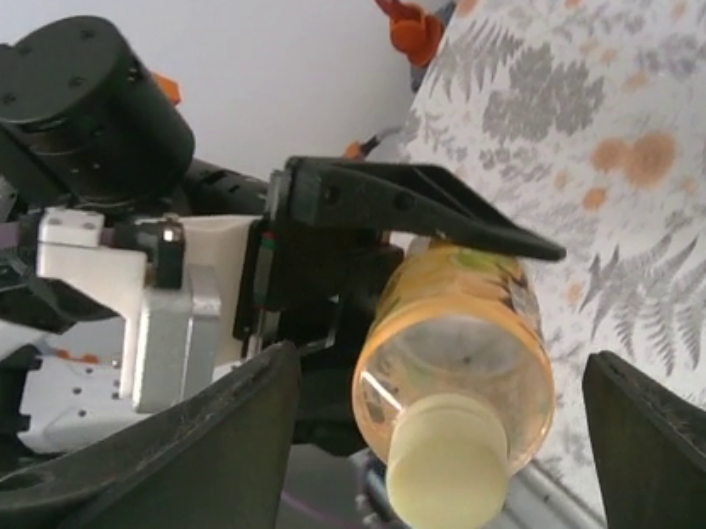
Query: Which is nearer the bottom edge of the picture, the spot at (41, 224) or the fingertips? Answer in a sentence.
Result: The fingertips are closer to the bottom edge than the spot at (41, 224).
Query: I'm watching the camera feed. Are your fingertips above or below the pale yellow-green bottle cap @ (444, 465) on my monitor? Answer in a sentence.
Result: In the 2D image, the fingertips are above the pale yellow-green bottle cap @ (444, 465).
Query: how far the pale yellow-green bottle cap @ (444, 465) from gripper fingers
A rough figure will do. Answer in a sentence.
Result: The gap from the gripper tips to the pale yellow-green bottle cap @ (444, 465) is around 3 centimetres.
